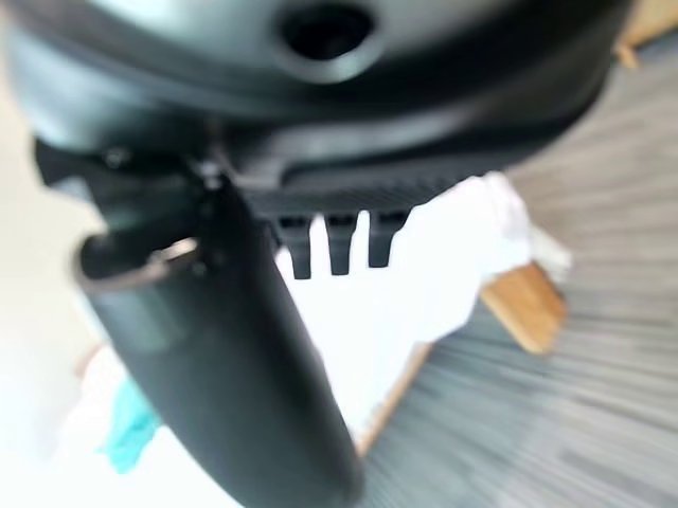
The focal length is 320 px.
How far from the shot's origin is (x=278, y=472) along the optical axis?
0.296ft

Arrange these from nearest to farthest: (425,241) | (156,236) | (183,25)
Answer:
(183,25), (156,236), (425,241)

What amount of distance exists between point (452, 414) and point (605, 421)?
36.4cm

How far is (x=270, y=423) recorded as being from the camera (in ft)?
0.27

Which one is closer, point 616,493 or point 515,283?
point 616,493

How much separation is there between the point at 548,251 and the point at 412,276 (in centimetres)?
53.8

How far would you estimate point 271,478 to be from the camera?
90mm

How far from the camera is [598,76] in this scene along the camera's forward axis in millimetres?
46

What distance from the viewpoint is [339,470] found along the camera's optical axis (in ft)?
0.33

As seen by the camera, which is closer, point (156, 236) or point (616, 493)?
point (156, 236)

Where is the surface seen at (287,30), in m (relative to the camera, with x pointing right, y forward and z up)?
(-0.006, 0.040, 0.029)

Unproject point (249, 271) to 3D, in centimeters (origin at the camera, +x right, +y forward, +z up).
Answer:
(-2.0, 7.0, -0.1)

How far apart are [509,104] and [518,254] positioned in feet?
1.99

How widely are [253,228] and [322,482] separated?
0.08 metres

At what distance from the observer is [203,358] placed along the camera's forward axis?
0.225ft

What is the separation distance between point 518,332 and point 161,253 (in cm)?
95.0

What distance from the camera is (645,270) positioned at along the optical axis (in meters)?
0.79

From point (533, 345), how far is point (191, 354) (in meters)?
0.96

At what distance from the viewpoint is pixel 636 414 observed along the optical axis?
644mm

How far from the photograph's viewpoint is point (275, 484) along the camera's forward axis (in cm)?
9.2

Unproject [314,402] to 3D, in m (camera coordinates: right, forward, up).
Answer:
(-0.007, 0.089, -0.038)

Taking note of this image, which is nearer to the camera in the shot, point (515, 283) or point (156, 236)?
point (156, 236)

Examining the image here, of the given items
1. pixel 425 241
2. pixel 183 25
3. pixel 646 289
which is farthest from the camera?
pixel 646 289
